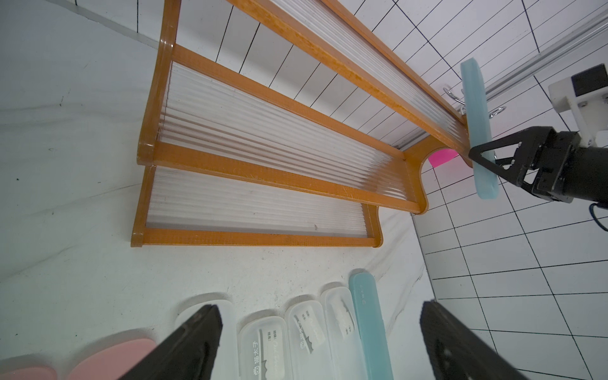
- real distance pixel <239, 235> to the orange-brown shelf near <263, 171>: 14.0cm
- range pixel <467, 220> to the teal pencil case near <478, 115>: 48.3cm
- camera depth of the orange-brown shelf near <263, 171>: 25.7cm
